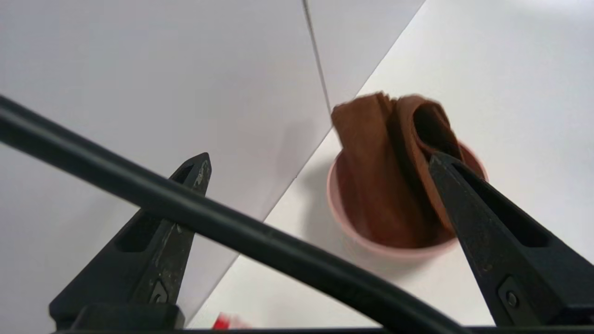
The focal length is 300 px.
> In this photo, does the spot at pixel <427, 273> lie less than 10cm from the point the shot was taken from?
No.
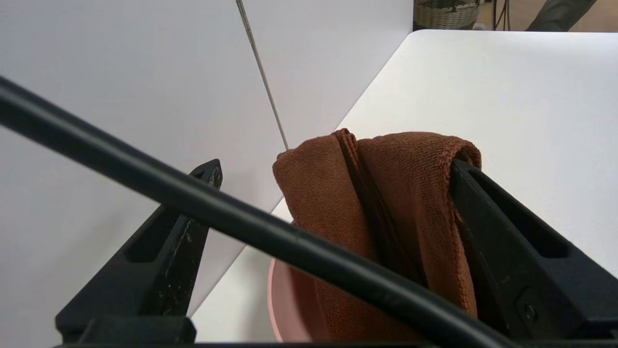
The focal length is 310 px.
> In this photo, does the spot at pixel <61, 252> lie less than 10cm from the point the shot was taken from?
No.
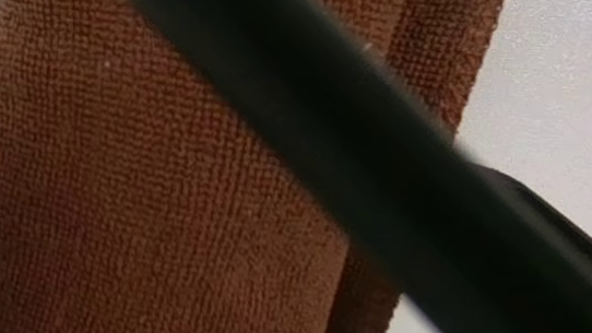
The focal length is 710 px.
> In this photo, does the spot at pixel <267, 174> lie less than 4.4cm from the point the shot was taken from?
No.
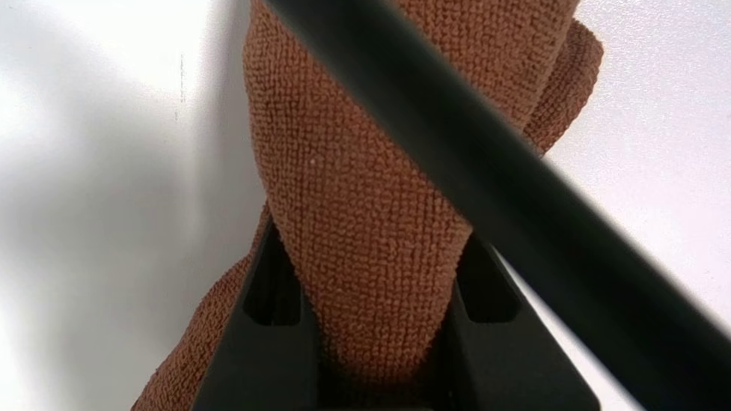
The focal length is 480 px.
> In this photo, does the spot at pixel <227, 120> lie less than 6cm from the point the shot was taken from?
No.
